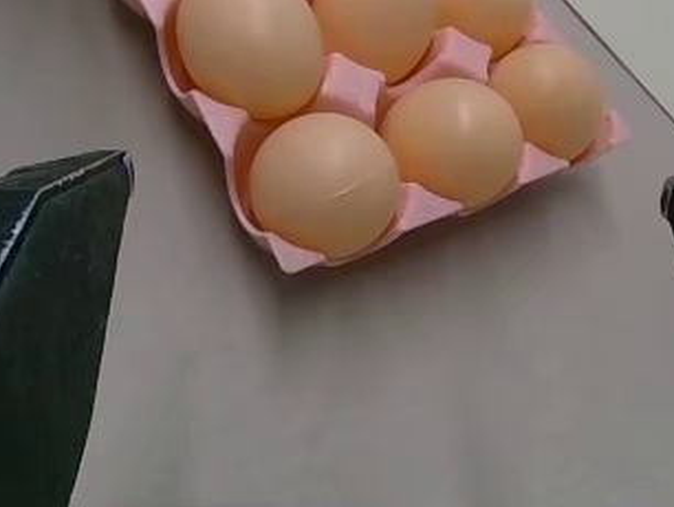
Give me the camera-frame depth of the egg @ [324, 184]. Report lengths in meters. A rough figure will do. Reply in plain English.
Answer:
From where the picture was taken, the egg @ [324, 184] is about 0.22 m away.
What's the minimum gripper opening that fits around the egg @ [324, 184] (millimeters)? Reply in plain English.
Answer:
The width of the egg @ [324, 184] is 39 mm.
